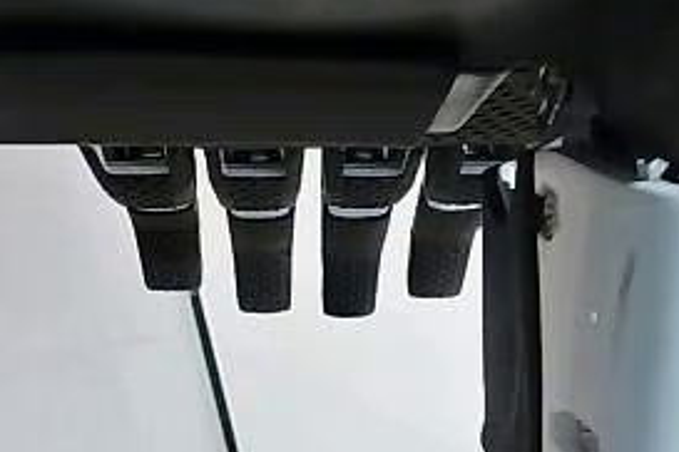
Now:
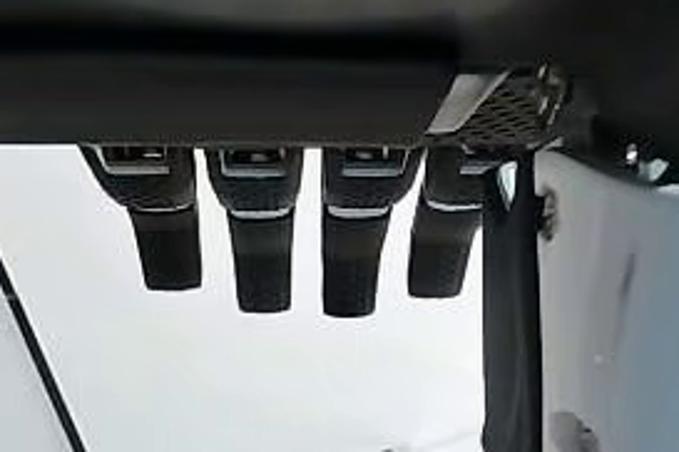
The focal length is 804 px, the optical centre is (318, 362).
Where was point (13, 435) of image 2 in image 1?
[179, 423]
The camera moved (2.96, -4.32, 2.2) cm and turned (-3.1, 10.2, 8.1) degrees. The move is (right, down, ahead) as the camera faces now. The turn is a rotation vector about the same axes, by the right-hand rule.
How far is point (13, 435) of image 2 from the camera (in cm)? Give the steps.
Match in image 1: (179, 423)
Lens distortion: small
With the camera's turn undone = (179, 423) rotated by (3.1, -10.2, -8.1) degrees = (34, 411)
Shift in y = 411 - 435 = -24 px
Pixels from centre = 411 - 362 = 49 px
Depth = (focal length * move down - pixels from centre * move ahead) / shift = (804 * (-4.32) - 49 * 2.2) / (-24) = (-3473.28 - 107.8) / (-24) = -3581.08 / (-24) = 149.2 cm
